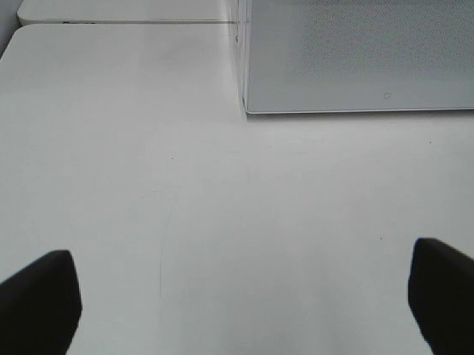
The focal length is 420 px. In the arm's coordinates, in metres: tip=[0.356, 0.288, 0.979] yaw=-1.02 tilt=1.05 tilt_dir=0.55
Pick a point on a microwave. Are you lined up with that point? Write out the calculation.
Microwave: at (383, 55)
Going straight down, the gripper lands: below the image
Gap right in the image: about 0.163 m
Gap up in the image: about 0.365 m
Image right, in the arm's axes = (cos(yaw), sin(yaw)) = (cos(-1.02), sin(-1.02)) = (0.523, -0.852)
Image up, in the arm's axes = (-sin(yaw), cos(yaw)) = (0.852, 0.523)
Move = gap right * image right + gap up * image up = 0.163 * (0.523, -0.852) + 0.365 * (0.852, 0.523) = (0.396, 0.052) m
New position = tip + move = (0.356, 0.288) + (0.396, 0.052) = (0.752, 0.340) m
Length of the move = sqrt(0.396^2 + 0.052^2) = 0.399 m
Lined up (within 0.02 m)? 0.399 >= 0.02, so no
